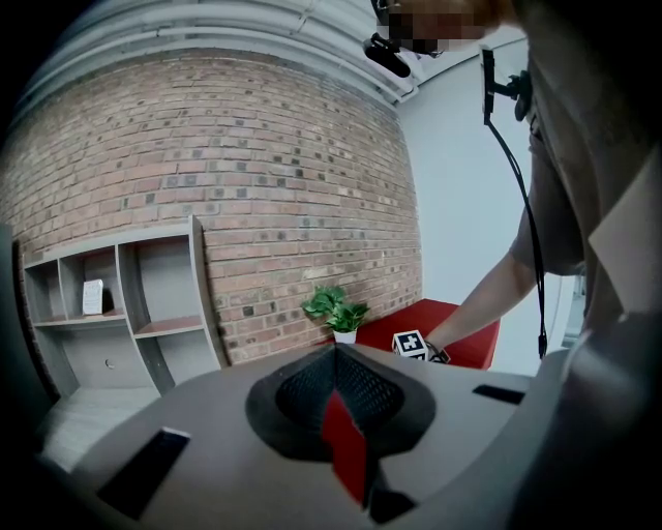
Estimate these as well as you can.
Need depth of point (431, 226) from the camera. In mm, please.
1145 mm

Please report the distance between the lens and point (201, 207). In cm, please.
46.6 cm

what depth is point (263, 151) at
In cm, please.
56.9 cm

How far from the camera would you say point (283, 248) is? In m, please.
0.646 m

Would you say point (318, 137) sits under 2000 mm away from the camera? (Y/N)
Y

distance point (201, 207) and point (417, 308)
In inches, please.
54.0 in

